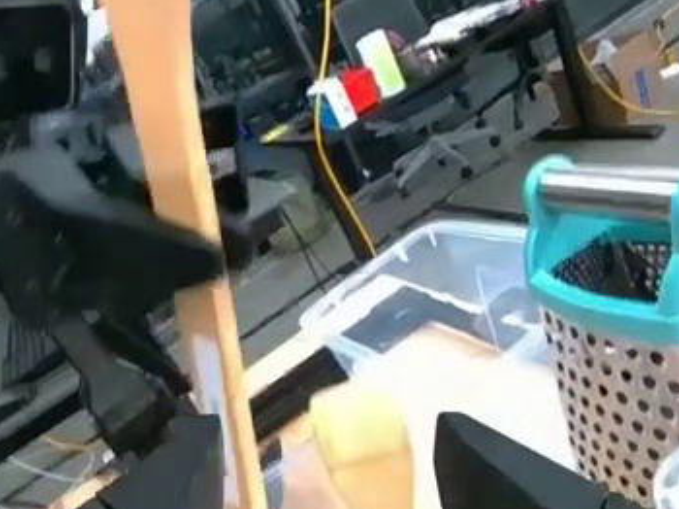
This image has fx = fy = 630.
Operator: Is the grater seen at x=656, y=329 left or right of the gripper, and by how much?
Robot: right 166 mm
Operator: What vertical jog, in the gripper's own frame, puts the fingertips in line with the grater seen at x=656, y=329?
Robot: down 47 mm
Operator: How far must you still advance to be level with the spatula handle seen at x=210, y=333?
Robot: around 98 mm
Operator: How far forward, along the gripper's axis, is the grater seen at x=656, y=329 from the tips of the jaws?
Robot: around 178 mm
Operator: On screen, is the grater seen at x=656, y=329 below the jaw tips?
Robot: no
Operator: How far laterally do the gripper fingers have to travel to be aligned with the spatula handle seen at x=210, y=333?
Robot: left 34 mm
